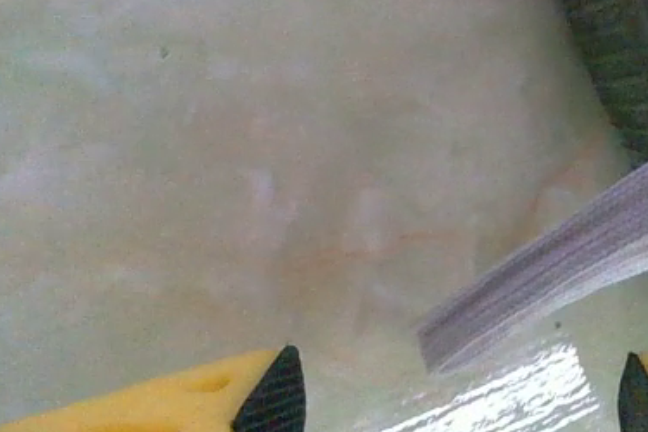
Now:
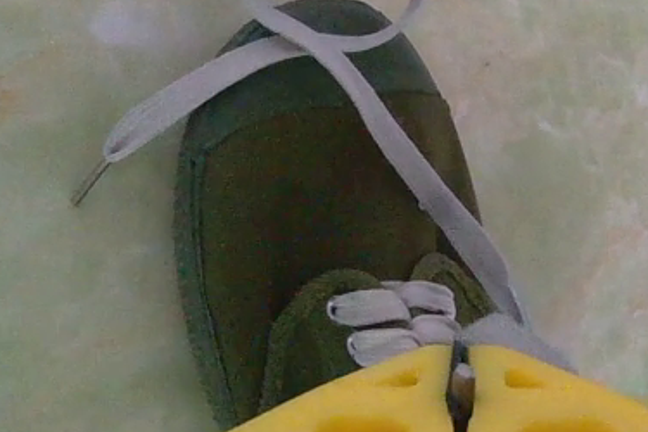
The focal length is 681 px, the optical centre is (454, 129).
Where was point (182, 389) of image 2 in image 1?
[544, 50]
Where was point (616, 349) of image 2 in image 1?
out of view
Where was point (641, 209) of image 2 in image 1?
out of view
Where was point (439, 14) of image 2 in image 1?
out of view
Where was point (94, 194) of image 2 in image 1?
out of view
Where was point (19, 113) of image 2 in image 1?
out of view
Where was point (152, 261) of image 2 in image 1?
out of view
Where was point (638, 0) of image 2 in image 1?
out of view
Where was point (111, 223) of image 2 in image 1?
out of view
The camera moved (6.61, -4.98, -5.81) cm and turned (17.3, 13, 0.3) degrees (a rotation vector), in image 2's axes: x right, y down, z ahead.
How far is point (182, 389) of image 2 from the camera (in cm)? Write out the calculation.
Match in image 1: (544, 50)
Lens distortion: small
Corrected for the turn = (544, 50) rotated by (-17.3, -13, -0.3) degrees = (388, 258)
Shift in x = 388 − 182 = 206 px
Pixels from centre = 388 − 454 = -66 px
Depth = (focal length × move right − pixels from centre × move ahead) ÷ shift = (681 × 6.61 − (-66) × (-5.81)) ÷ 206 = (4501.41 − 383.46) ÷ 206 = 4117.95 ÷ 206 = 20.0 cm
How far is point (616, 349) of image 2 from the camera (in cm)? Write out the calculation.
Match in image 1: out of view, so can't triangulate
Depth by eye ≈ 30.6 cm
